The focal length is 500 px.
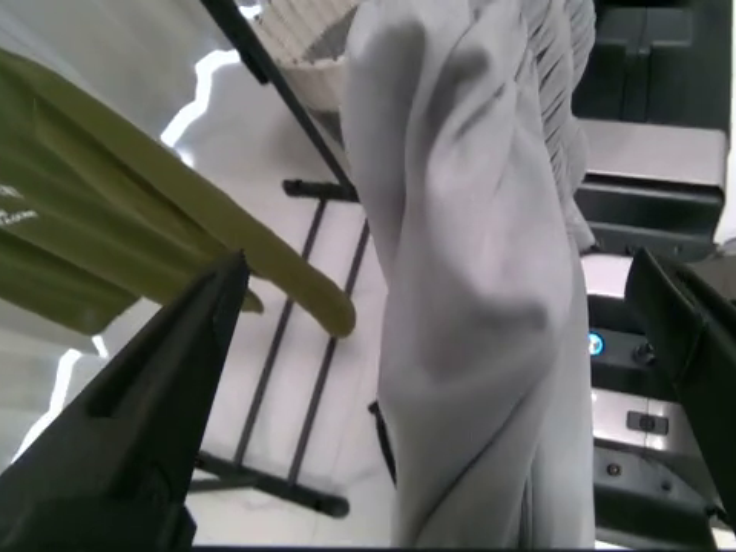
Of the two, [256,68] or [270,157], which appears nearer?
[256,68]

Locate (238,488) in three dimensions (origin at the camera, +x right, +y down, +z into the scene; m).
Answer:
(-0.260, 0.429, 1.014)

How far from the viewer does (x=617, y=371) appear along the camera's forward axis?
360 mm

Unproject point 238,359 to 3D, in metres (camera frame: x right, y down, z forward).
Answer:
(-0.313, 0.204, 1.229)

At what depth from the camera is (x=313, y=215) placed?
1.322 meters

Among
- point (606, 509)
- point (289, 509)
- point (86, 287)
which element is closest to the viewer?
point (606, 509)

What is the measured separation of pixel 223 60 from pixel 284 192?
59.4 centimetres

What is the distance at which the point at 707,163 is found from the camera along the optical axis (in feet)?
1.193

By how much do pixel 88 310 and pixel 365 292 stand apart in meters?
0.601

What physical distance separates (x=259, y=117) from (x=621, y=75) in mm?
1259

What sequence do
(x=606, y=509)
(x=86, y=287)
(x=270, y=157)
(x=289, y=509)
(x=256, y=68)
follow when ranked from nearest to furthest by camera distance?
(x=606, y=509), (x=86, y=287), (x=256, y=68), (x=289, y=509), (x=270, y=157)

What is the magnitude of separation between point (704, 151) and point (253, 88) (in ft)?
4.662

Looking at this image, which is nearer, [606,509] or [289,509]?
[606,509]

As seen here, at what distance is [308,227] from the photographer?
1.315 metres

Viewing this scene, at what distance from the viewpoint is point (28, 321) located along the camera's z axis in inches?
48.12

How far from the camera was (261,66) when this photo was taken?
884 millimetres

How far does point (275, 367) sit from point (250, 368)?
0.066 meters

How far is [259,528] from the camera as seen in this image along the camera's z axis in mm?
1078

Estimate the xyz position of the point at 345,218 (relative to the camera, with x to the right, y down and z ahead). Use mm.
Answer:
(-55, -147, 1288)

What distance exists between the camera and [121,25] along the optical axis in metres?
1.329

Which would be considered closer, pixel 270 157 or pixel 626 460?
pixel 626 460

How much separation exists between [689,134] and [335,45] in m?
0.936

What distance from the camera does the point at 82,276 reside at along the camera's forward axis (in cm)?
69.9
